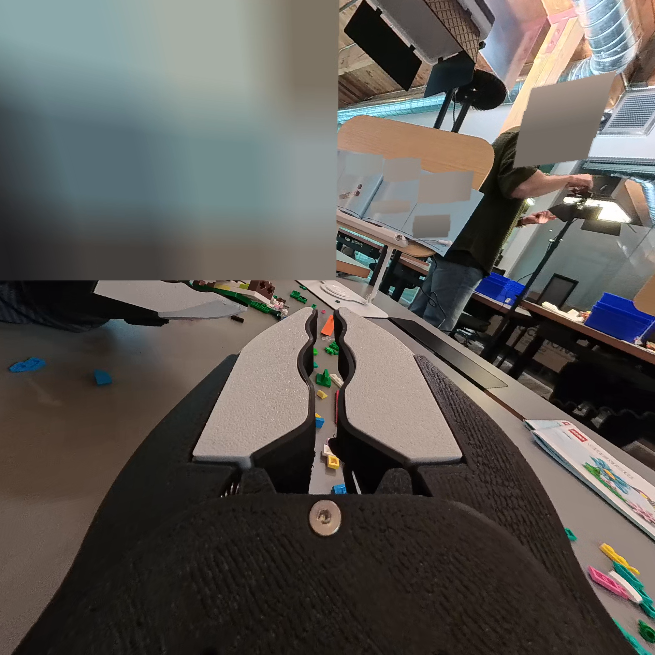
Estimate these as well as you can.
What depth does the camera see the spot at <297, 325> at (cm)? Roughly is fine. Write numbers in words.

eleven centimetres

Camera-wise, the book stand seen at <447, 145> or the instruction booklet seen at <595, 471>, which is closer?

the instruction booklet

In the actual world, the instruction booklet seen at <595, 471> is how far from the person seen at <489, 219> (cm)? Roughly is fine. Write numbers in words.

one hundred forty centimetres

Looking at this photo, what's the depth of the person seen at <489, 219> (cm)? Roughly is fine. Write numbers in words.

one hundred forty-one centimetres

Estimate depth: the spot at <420, 303>. Measure in cm. Roughly is fine. Write numbers in words.

one hundred seventy-three centimetres

The spot at <368, 513> closer than 8.5 centimetres to the lens? Return a boolean.

true

The spot at <187, 302> is how far from the camera (cm)? Roughly is fine. Write numbers in words.

eighteen centimetres

